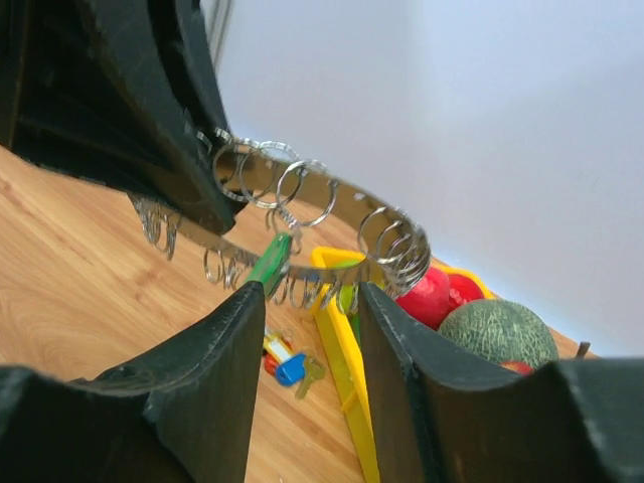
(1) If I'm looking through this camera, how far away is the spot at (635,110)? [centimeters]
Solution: about 57.3 cm
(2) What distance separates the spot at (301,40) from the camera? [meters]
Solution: about 0.770 m
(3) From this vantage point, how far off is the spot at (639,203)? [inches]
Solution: about 23.6 in
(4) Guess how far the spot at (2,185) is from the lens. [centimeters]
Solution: about 49.0 cm
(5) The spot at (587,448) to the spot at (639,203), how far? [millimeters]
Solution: about 711 mm
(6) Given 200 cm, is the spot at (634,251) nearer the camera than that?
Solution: yes
